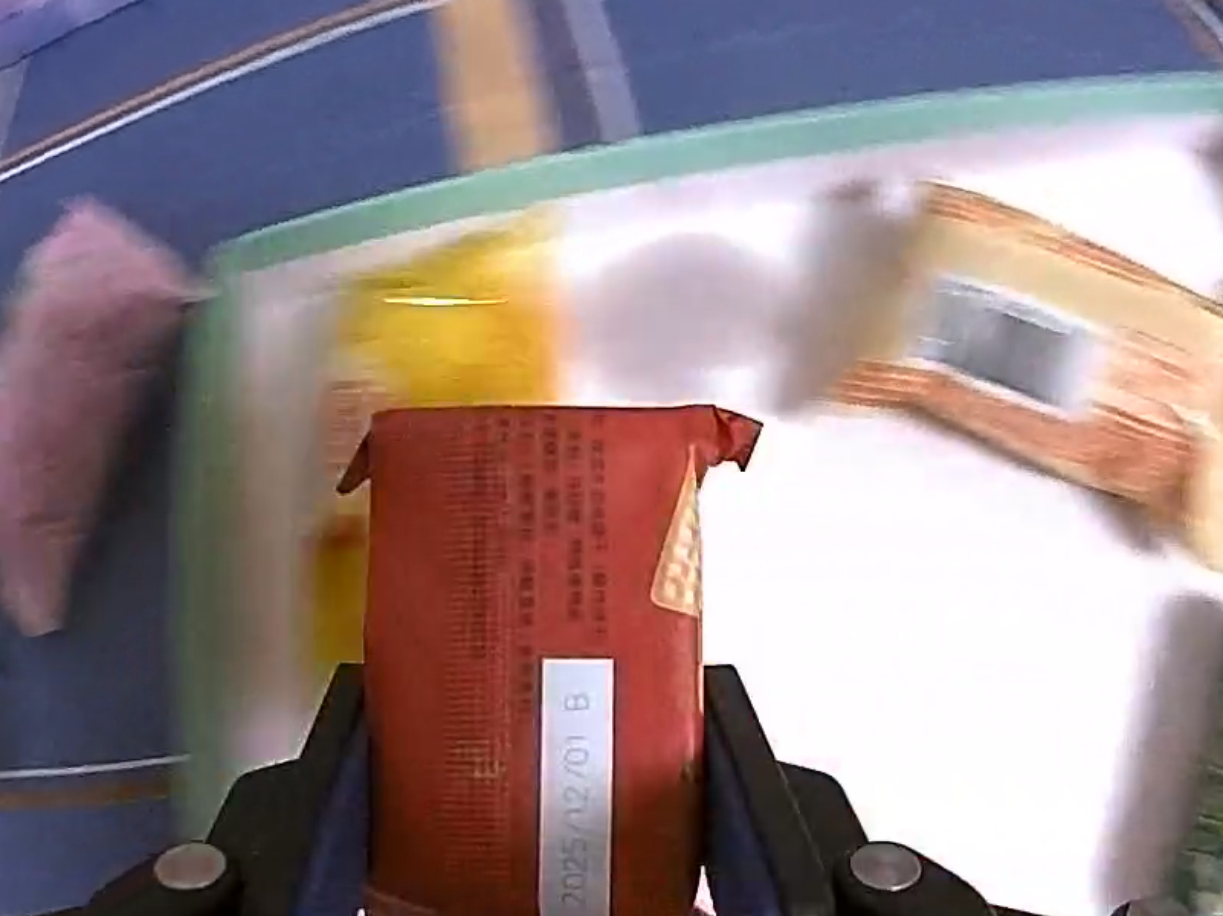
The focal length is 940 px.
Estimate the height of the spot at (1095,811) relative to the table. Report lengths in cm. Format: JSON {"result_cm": 0.0}
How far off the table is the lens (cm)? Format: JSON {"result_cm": 21.1}
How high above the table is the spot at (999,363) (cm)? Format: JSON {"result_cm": 3.6}
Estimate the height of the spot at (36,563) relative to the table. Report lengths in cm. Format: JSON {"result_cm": 2.1}
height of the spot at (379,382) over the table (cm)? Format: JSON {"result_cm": 4.7}
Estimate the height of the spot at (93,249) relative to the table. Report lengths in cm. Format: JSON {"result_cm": 4.5}
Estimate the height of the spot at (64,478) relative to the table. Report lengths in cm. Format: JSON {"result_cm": 2.9}
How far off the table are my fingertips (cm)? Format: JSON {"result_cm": 8.0}
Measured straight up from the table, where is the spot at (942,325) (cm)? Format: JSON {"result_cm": 3.6}
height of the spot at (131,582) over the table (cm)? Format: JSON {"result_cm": 0.0}
